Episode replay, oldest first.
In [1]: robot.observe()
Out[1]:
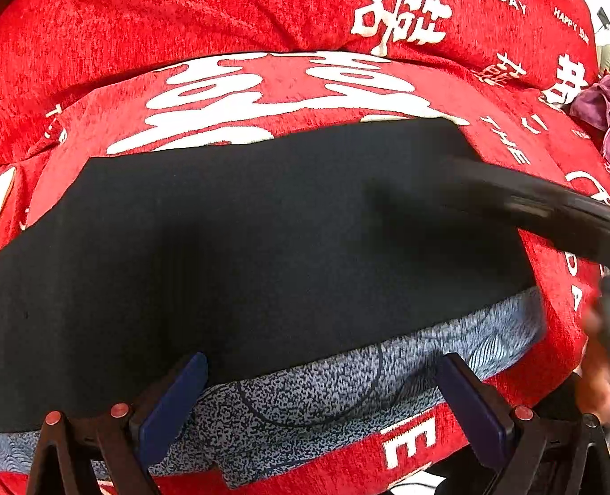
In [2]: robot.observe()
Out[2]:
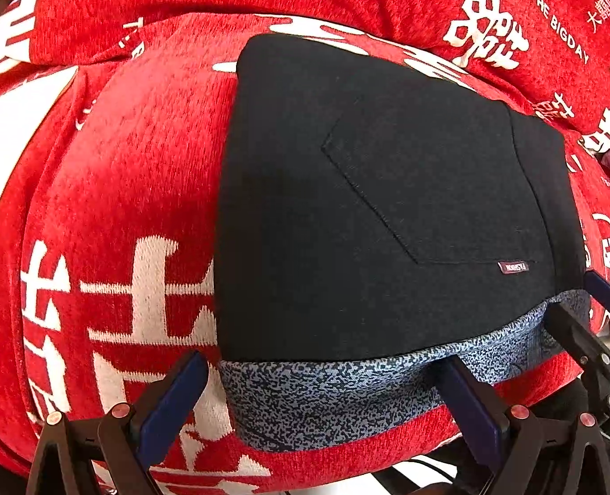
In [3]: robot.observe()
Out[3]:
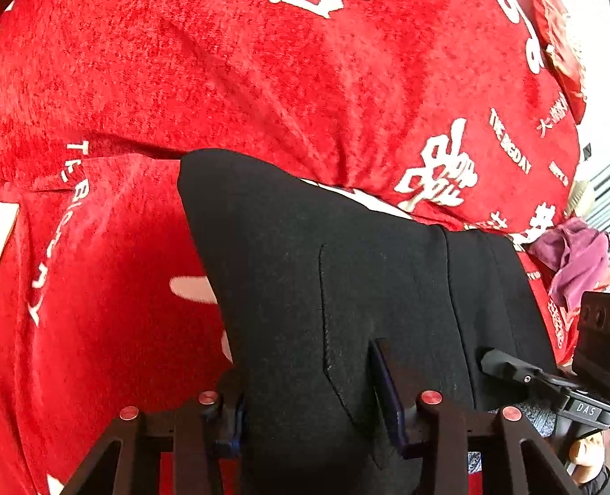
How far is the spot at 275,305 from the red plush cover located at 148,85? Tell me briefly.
approx 11.0 in
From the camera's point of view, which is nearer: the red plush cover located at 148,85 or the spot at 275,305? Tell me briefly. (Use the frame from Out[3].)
The spot at 275,305, I think.
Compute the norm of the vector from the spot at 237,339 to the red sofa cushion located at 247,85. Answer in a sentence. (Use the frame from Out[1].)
I'd say 11.0 in.
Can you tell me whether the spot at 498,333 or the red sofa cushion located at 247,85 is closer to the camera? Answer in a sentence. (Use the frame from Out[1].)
The closer one is the spot at 498,333.
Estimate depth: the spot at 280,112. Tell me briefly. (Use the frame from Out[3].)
Approximately 11.3 in.
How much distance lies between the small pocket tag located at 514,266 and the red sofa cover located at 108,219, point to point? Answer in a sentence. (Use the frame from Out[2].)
They're about 8.8 in apart.
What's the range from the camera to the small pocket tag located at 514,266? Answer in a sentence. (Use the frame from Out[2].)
The small pocket tag located at 514,266 sits about 4.2 in away.
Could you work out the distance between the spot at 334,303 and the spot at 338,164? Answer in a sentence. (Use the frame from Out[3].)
The distance is about 12.0 in.
